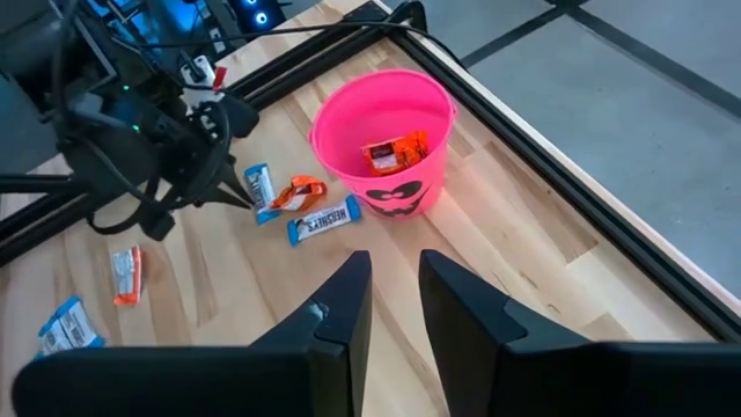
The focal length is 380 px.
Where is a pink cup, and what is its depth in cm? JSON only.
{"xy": [391, 103], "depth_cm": 44.8}
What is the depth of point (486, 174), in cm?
45.5
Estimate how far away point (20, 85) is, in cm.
31.1
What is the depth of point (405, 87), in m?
0.423
